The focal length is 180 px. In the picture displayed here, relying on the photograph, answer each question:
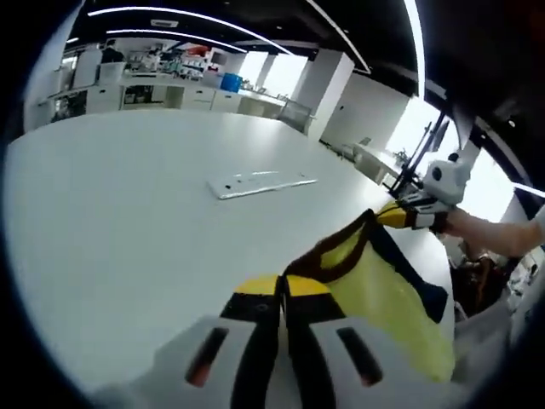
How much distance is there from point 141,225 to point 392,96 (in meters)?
5.58

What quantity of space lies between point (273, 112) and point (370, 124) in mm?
2963

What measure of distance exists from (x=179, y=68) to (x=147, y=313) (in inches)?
234.31

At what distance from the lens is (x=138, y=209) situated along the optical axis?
18.9 cm

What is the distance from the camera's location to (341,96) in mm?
4531

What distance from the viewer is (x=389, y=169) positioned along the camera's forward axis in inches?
73.15

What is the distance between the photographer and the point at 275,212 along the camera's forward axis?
0.31 m

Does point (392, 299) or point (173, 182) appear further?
point (173, 182)

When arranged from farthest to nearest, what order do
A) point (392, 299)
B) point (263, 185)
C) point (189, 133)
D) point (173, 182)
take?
point (189, 133) → point (263, 185) → point (173, 182) → point (392, 299)

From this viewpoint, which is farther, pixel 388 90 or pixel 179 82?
pixel 388 90

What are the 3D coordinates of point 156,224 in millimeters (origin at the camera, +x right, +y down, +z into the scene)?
(-157, 31, 187)

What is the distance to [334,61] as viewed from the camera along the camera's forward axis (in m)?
3.30

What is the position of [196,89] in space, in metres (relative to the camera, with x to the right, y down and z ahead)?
(-0.962, -1.271, 1.606)

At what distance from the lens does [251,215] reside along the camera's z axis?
27.8 centimetres

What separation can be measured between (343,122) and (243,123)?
485.0cm

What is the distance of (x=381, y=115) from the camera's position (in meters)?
4.00

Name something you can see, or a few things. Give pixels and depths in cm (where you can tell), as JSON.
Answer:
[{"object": "yellow garment", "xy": [383, 294], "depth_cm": 21.0}, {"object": "white table", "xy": [128, 221], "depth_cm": 16.7}, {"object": "clear flat template", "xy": [260, 184]}]

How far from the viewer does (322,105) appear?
3896 mm
